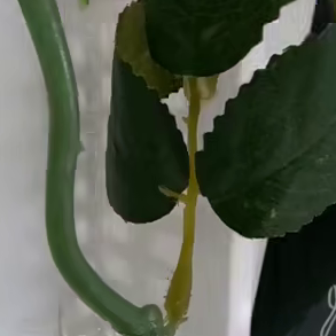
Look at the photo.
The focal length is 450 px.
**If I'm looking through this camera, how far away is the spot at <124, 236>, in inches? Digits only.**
10.0

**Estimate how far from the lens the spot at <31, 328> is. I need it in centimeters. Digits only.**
25.2

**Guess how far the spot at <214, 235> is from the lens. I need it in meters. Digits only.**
0.200

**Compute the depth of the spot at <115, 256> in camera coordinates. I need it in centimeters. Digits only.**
26.2

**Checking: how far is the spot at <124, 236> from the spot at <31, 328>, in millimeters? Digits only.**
75

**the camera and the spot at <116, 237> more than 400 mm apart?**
no

